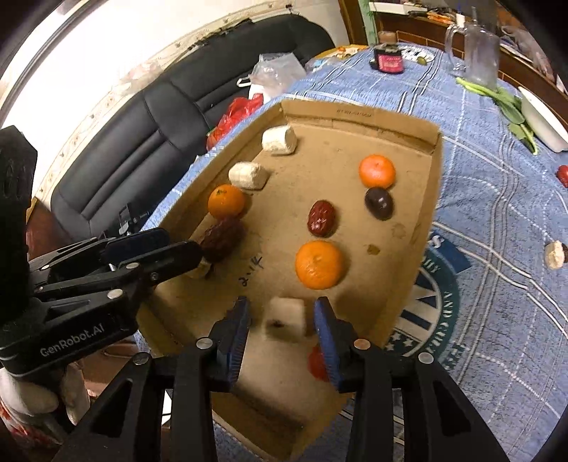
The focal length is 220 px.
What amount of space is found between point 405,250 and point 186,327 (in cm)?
19.7

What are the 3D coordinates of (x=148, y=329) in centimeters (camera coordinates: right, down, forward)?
(-11.1, 7.1, 15.0)

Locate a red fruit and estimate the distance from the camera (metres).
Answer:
(317, 362), 0.116 metres

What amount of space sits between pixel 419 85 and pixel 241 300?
0.42 metres

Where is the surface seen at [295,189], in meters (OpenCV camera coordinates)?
(0.014, -0.054, 0.206)

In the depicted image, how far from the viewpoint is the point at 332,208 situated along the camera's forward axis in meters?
0.17

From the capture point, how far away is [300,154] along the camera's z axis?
0.23 m

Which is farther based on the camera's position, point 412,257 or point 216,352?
point 412,257

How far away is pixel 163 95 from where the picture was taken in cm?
70.7

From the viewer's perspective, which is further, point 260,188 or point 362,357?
point 260,188

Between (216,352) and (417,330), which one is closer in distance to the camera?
(216,352)

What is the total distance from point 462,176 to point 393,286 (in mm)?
142

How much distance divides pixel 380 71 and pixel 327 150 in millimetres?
276

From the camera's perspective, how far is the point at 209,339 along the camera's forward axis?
7.9cm

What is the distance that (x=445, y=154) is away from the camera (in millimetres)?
176

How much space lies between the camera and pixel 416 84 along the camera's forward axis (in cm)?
24.5

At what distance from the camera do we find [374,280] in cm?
14.9

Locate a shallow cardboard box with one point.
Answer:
(435,170)

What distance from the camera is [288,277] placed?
168 millimetres
